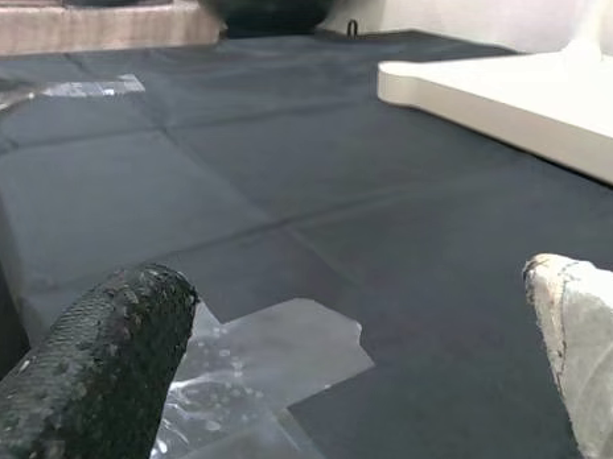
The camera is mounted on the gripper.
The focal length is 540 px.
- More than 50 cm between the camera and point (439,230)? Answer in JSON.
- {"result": false}
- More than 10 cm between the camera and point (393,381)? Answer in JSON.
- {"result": true}
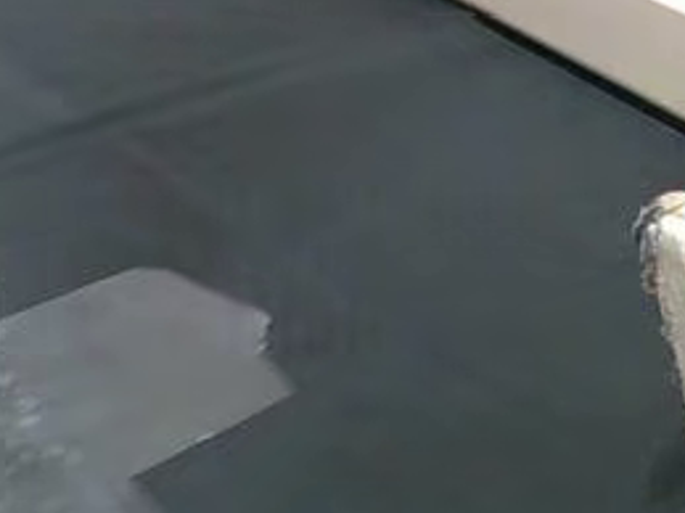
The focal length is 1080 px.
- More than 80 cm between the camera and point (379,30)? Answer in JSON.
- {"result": false}
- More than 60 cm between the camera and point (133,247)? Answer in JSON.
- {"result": false}
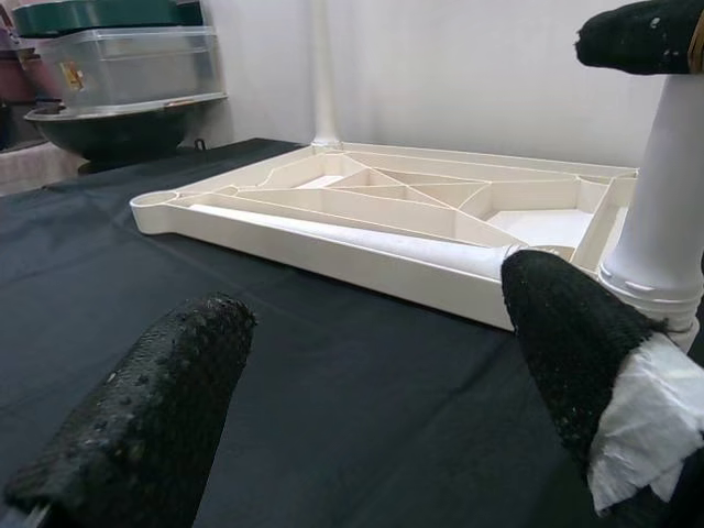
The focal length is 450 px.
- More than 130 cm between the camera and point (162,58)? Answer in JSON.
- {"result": false}
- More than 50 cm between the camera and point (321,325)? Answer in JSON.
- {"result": false}
